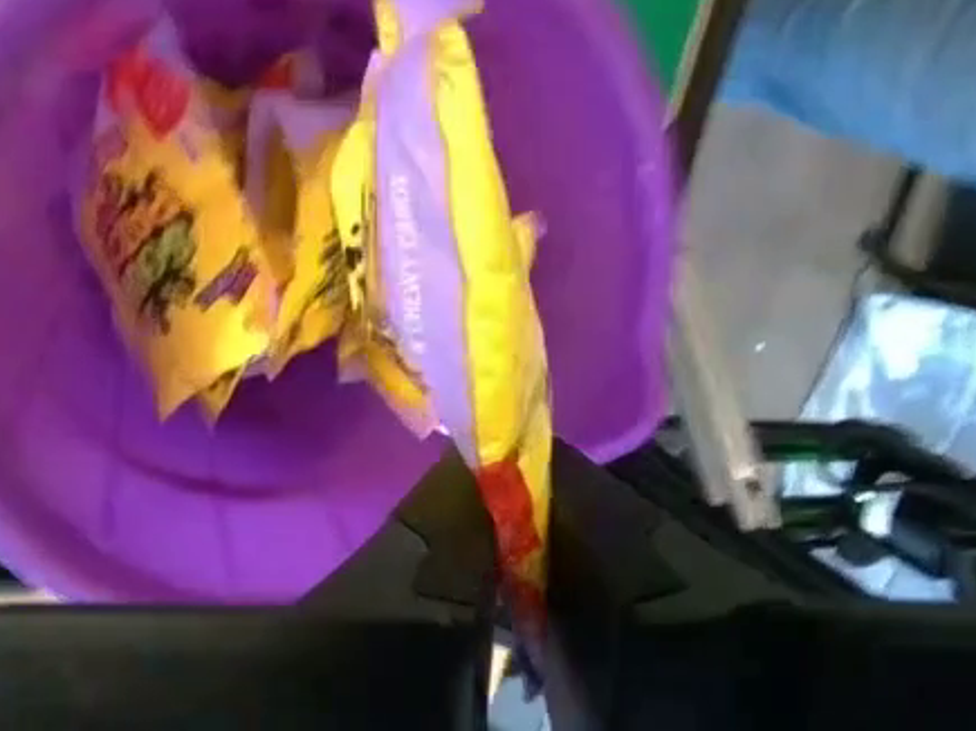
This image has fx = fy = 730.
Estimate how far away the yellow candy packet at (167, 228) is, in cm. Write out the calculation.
True size ≈ 8.3 cm
Edges: (111, 64), (219, 378)
Size in pixels = √((219 − 111)² + (378 − 64)²) = 332 px
Distance = focal length × true size ÷ size in pixels = 730 × 8.3 ÷ 332 = 18.3 cm
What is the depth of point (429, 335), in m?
0.08
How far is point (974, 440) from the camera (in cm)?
161.6
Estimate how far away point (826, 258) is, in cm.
173.4
